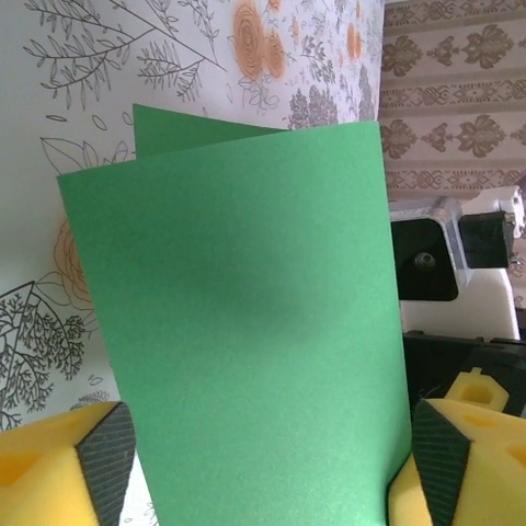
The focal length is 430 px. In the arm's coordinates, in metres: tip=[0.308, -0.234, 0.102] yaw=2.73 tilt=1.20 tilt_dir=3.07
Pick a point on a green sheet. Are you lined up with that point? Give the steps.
Green sheet: pixel (237, 256)
Where the gripper would land if it went straight down: (200, 406)
Offset right in the picture ≈ 0.004 m
Offset up in the picture ≈ 0.036 m
Picture right, in the arm's axes = (cos(yaw), sin(yaw)) = (cos(2.73), sin(2.73)) = (-0.916, 0.400)
Picture up, in the arm's axes = (-sin(yaw), cos(yaw)) = (-0.400, -0.916)
Move = offset right × picture right + offset up × picture up = 0.004 × (-0.916, 0.400) + 0.036 × (-0.400, -0.916) = (-0.018, -0.031) m
Target = tip + move = (0.308, -0.234) + (-0.018, -0.031) = (0.290, -0.265) m
Length of the move = √((-0.018)² + (-0.031)²) = 0.036 m
Lined up (within 0.02 m)? 0.036 ≥ 0.02, so no
